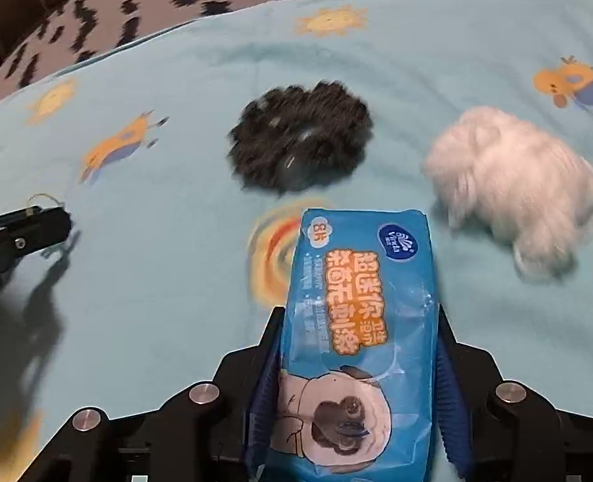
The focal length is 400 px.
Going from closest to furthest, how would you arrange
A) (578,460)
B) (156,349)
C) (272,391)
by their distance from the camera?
(578,460)
(272,391)
(156,349)

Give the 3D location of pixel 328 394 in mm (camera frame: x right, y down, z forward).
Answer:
(7, 39, 97)

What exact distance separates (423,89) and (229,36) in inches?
7.16

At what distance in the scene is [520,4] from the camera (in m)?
0.24

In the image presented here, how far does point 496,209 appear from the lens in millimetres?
121

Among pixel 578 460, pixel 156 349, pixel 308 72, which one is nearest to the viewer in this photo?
pixel 578 460

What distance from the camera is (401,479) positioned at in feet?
0.28

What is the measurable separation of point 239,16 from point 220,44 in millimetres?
59

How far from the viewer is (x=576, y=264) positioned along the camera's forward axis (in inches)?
4.54

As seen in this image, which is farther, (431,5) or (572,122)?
(431,5)

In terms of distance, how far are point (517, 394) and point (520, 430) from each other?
1.1 cm

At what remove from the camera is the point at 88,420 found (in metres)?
0.07

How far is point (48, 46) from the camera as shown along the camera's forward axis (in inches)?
20.95

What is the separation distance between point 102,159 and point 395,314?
219mm

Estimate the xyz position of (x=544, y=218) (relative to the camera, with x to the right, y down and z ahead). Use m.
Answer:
(0.079, -0.006, 0.111)

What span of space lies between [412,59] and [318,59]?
0.06 meters

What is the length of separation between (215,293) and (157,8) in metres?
0.47

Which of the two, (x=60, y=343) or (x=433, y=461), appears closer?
(x=433, y=461)

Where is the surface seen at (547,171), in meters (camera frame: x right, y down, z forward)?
(0.082, -0.022, 0.112)

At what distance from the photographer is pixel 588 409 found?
8.7cm

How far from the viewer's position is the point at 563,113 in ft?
0.53

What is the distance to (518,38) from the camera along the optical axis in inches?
8.36

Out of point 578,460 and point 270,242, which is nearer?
point 578,460
